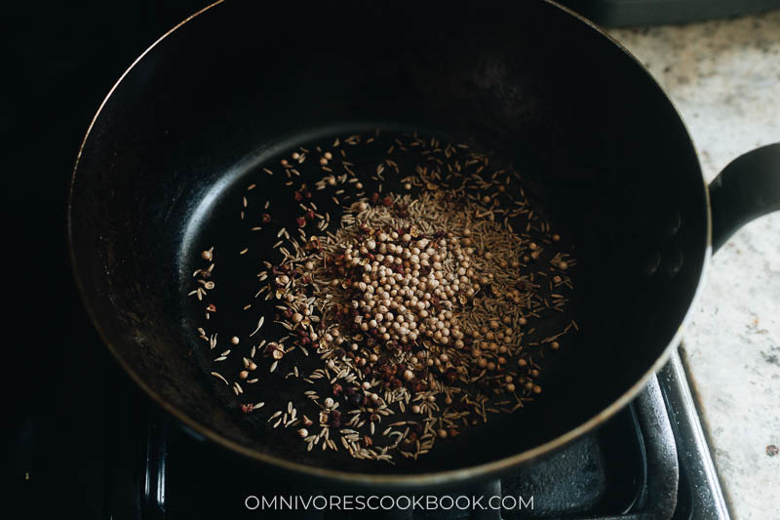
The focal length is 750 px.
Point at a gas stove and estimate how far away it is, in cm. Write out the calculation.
Location: (210, 482)
Edges: (19, 453), (717, 477)
Apparent size = sqrt((717 - 19)**2 + (477 - 453)**2) = 698 px
Actual size ~ 32.0 cm
Distance from the camera = focal length * actual size / apparent size = 750 * 32.0 / 698 = 34.4 cm
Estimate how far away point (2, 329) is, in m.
0.37
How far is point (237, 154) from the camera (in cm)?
45.0
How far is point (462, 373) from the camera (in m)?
0.39
